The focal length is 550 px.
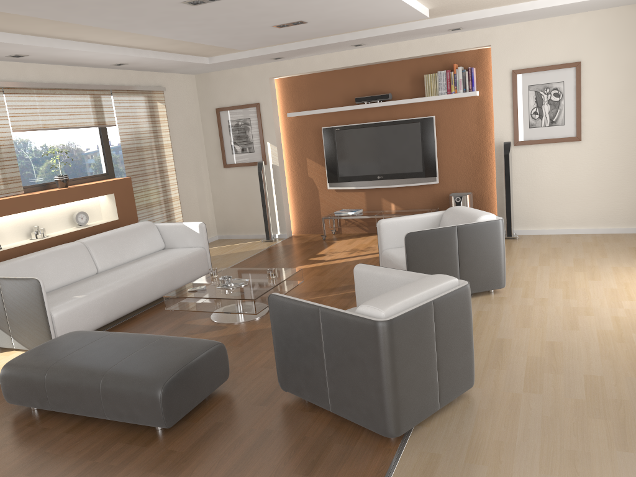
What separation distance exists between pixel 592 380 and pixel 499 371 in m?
0.52

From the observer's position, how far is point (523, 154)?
6665mm

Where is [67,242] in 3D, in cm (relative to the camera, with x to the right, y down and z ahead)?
(-270, 4, 593)

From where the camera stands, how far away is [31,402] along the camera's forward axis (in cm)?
336

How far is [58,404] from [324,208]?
5.33 meters

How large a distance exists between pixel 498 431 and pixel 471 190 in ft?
16.1

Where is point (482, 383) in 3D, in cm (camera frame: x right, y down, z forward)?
(97, 86, 326)

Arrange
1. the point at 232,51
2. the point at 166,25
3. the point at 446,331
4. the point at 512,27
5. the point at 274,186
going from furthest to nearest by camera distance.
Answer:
the point at 274,186
the point at 232,51
the point at 512,27
the point at 166,25
the point at 446,331

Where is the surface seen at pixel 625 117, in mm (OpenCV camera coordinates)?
(3445, -1352, 6166)

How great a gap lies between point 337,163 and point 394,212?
1.10 m

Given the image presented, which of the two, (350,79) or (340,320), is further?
(350,79)

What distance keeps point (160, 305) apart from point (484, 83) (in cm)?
471

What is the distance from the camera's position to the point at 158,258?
5.85m

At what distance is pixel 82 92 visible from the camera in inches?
246

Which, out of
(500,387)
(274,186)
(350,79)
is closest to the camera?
(500,387)

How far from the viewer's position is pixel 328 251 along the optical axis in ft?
23.1

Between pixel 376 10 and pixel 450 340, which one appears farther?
pixel 376 10

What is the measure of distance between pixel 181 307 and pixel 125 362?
1.52 m

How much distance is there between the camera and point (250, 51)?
22.6ft

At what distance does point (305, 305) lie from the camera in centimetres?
298

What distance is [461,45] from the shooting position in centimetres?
666

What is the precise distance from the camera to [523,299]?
4597 millimetres
